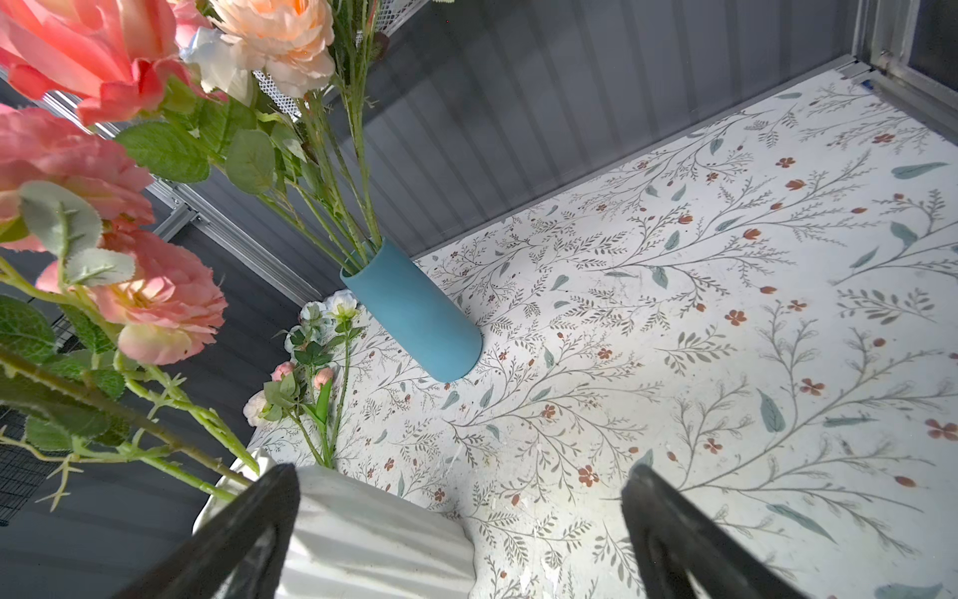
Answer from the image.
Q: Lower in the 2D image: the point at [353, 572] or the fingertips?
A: The point at [353, 572] is lower in the 2D image.
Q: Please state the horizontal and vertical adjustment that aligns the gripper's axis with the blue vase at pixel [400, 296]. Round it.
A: The alignment correction needed for the blue vase at pixel [400, 296] in the end effector's frame is 7cm to the left and 10cm down.
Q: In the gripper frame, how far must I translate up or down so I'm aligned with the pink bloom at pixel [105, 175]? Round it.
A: Offset is 6cm up.
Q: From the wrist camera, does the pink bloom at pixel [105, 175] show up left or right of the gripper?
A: Pretty sure it's left.
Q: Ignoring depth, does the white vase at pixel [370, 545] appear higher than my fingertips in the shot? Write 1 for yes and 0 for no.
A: 0.
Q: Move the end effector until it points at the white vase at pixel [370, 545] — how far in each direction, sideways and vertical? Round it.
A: 7cm to the left and 18cm down to line up with the white vase at pixel [370, 545].
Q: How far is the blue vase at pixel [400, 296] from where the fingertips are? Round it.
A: 32cm from the fingertips.
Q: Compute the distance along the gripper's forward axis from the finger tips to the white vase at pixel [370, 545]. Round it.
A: Still 8cm.
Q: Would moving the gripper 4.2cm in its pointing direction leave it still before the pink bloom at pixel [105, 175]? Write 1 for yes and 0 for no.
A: 1
